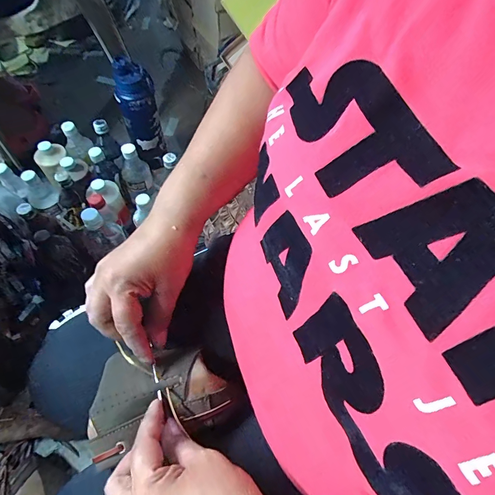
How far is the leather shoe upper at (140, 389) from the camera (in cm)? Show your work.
Edges: (91, 405), (230, 405)
Physical size ≈ 12.0 cm
Apparent size = 230 − 91 = 139 px
Focal length ≈ 340 px
Distance = focal length × physical size / apparent size = 340 × 12.0 / 139 = 29.4 cm
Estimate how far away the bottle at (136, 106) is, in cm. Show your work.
Edges: (129, 58), (151, 170)
Physical size ≈ 29.2 cm
Apparent size = √((151 − 129)² + (170 − 58)²) = 114 px
Distance = focal length × physical size / apparent size = 340 × 29.2 / 114 = 87.1 cm
